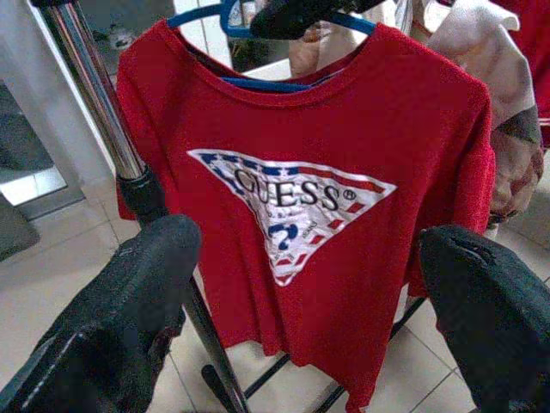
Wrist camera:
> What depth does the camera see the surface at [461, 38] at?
32 centimeters
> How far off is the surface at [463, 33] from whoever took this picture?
31 centimeters
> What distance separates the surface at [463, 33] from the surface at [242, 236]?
36 centimeters
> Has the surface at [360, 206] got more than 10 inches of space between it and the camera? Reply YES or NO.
YES
